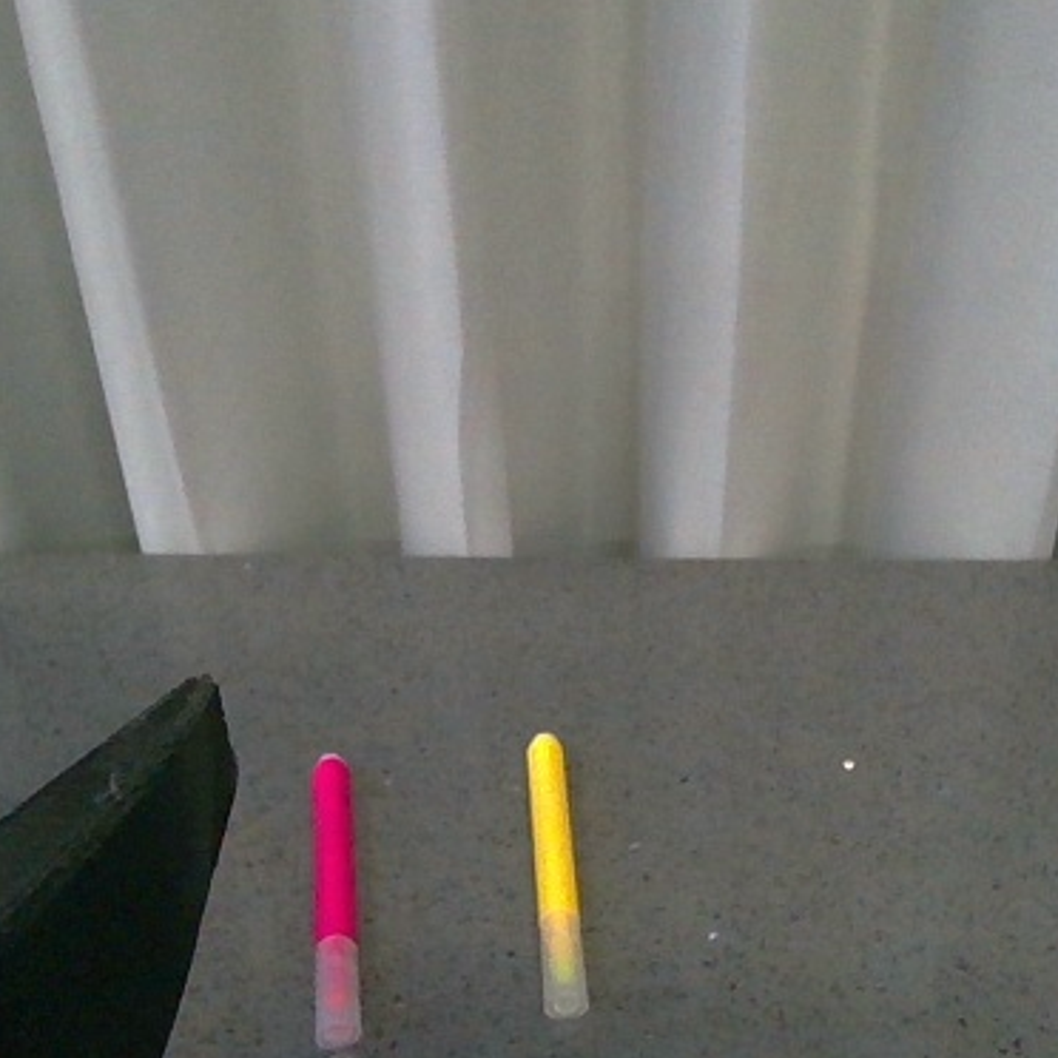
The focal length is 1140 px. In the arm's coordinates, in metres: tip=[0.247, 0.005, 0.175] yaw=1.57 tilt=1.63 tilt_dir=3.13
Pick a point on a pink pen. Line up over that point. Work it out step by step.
Pink pen: at (339, 917)
Going straight down, the gripper lands: below the picture
Gap right in the picture ≈ -0.108 m
Gap up in the picture ≈ 0.224 m
Picture right, in the arm's axes = (cos(yaw), sin(yaw)) = (cos(1.57), sin(1.57)) = (0.001, 1.000)
Picture up, in the arm's axes = (-sin(yaw), cos(yaw)) = (-1.000, 0.001)
Move = gap right × picture right + gap up × picture up = -0.108 × (0.001, 1.000) + 0.224 × (-1.000, 0.001) = (-0.224, -0.108) m
New position = tip + move = (0.247, 0.005) + (-0.224, -0.108) = (0.023, -0.103) m
Length of the move = √((-0.224)² + (-0.108)²) = 0.249 m
Lined up before the move (within 0.02 m)? 0.249 ≥ 0.02, so no
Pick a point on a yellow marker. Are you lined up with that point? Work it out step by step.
Yellow marker: at (556, 863)
Going straight down, the gripper lands: below the picture
Gap right in the picture ≈ -0.026 m
Gap up in the picture ≈ 0.247 m
Picture right, in the arm's axes = (cos(yaw), sin(yaw)) = (cos(1.57), sin(1.57)) = (0.001, 1.000)
Picture up, in the arm's axes = (-sin(yaw), cos(yaw)) = (-1.000, 0.001)
Move = gap right × picture right + gap up × picture up = -0.026 × (0.001, 1.000) + 0.247 × (-1.000, 0.001) = (-0.247, -0.026) m
New position = tip + move = (0.247, 0.005) + (-0.247, -0.026) = (0.000, -0.021) m
Length of the move = √((-0.247)² + (-0.026)²) = 0.248 m
Lined up (within 0.02 m)? 0.248 ≥ 0.02, so no
